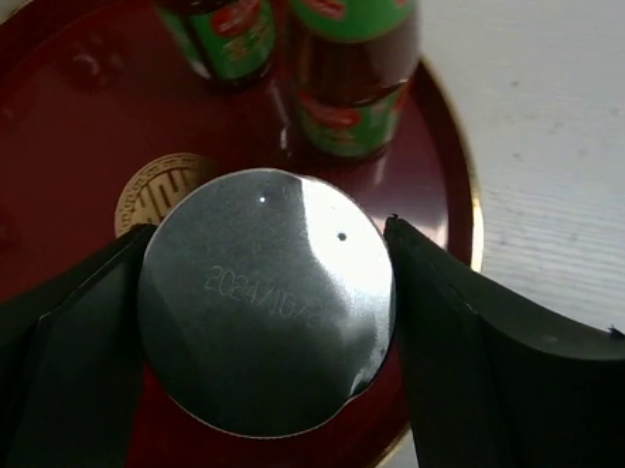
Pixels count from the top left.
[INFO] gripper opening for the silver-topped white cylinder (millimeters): 52
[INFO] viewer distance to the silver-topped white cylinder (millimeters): 112
